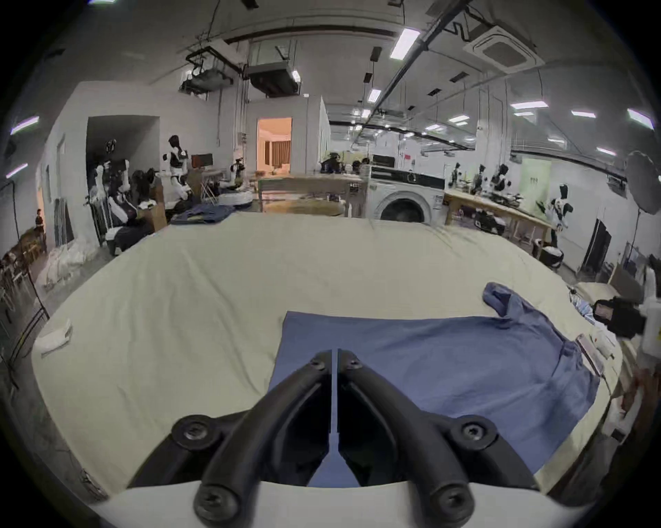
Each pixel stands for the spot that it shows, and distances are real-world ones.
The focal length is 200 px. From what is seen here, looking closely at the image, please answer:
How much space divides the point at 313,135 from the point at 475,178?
488.5cm

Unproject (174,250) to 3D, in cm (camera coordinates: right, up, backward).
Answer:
(-50.6, 4.5, -50.3)

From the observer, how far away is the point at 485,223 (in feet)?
10.624

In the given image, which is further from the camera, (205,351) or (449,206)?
(449,206)

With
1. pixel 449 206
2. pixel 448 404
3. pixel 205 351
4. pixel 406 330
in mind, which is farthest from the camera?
pixel 449 206

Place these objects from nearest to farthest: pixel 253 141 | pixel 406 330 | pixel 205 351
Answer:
pixel 205 351 < pixel 406 330 < pixel 253 141

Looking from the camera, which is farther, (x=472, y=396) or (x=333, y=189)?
(x=333, y=189)

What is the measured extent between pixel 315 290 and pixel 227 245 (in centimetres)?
34.9

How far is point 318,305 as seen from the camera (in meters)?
0.362

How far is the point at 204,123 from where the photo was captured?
3.832 meters

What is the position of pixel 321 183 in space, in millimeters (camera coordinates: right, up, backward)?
(-68, 605, -1374)

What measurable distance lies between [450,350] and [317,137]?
21.039ft

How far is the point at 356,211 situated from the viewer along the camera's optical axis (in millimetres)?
1541

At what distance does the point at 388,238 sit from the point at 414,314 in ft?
1.366

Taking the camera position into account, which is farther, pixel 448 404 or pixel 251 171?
pixel 251 171

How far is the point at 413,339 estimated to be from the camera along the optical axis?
294 mm

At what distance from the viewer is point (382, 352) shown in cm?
27.2

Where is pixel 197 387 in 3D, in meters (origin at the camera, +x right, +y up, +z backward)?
(-0.178, -0.164, -0.187)

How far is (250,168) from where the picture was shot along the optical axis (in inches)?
216.65

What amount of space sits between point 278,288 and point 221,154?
620.2cm

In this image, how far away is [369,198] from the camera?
1304 millimetres

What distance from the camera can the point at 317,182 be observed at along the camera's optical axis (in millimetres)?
1366

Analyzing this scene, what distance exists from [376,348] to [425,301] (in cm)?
18.2
